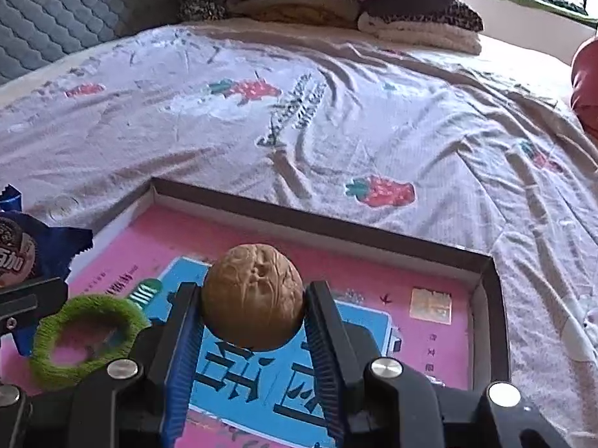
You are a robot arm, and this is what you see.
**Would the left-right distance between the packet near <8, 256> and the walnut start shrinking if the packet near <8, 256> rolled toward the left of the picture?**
No.

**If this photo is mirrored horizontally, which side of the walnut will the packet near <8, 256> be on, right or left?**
Right.

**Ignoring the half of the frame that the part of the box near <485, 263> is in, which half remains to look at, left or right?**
Left.

